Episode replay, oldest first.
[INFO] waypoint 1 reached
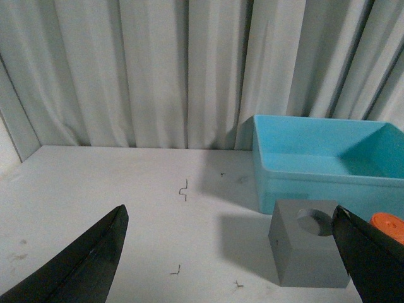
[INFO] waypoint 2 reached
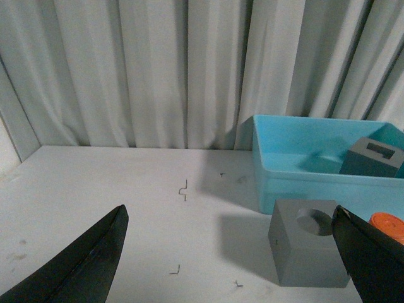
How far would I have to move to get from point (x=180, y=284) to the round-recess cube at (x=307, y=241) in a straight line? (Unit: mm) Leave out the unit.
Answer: 180
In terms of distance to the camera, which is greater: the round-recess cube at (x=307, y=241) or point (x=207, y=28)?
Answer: point (x=207, y=28)
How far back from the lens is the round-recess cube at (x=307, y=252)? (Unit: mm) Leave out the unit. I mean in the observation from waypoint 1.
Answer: 304
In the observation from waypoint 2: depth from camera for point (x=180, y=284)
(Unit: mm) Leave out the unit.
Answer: 346
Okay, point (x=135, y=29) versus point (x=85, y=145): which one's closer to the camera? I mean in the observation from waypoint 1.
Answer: point (x=135, y=29)
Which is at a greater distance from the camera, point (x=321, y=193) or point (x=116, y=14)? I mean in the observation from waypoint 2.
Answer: point (x=116, y=14)
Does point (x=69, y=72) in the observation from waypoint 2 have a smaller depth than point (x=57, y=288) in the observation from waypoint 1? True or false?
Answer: False.
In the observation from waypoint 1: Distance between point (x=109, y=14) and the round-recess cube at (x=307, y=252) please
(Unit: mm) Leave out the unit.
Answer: 533
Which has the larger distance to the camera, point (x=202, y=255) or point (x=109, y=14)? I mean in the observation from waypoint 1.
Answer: point (x=109, y=14)
